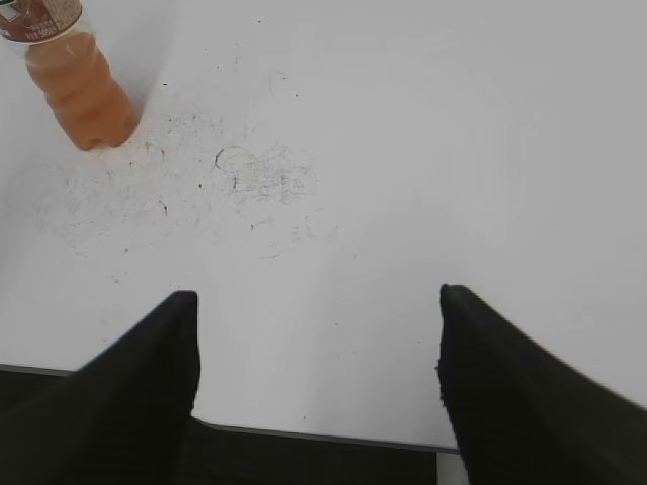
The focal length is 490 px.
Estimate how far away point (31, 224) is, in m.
0.40
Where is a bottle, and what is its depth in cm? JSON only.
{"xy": [51, 30], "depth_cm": 33.6}
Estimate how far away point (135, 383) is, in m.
0.08
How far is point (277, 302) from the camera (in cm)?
35.6
